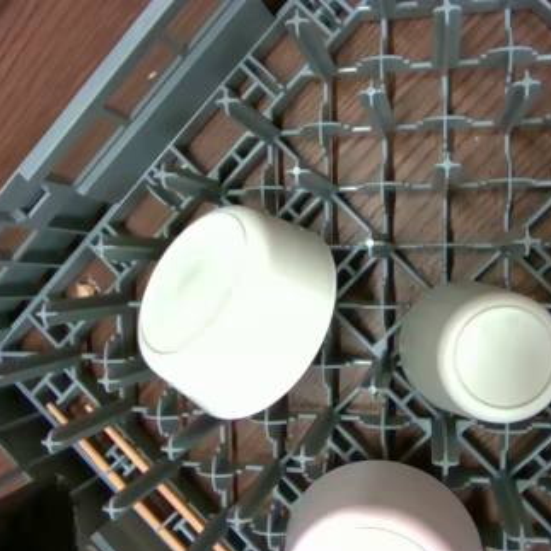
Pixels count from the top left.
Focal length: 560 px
Operator: Does the gripper lie to the left of the white cup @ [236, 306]? Answer yes or no.
Robot: No
Operator: Horizontally, relative to the white cup, is the grey dish rack @ [12, 381] left or right in the picture?
Robot: left
Operator: Can you tell me whether moving the gripper 4 inches forward would leave its fingertips short of the white cup? Answer yes or no.
Robot: Yes
